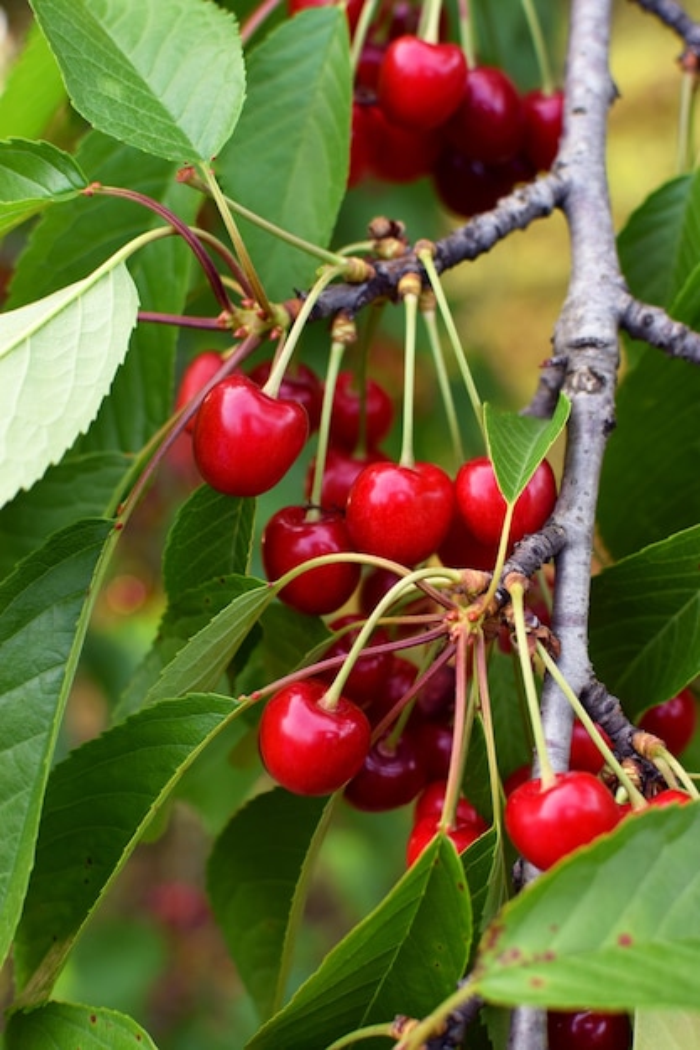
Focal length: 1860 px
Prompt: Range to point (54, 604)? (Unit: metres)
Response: ~0.373 metres

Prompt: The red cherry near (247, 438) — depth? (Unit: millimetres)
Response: ~368 millimetres

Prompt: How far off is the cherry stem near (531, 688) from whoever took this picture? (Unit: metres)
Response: ~0.327 metres

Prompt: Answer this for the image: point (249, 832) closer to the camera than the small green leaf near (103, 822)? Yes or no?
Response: no

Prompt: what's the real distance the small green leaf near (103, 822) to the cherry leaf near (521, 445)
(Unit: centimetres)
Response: ~11.0 centimetres

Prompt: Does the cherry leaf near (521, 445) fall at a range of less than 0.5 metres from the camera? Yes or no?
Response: yes

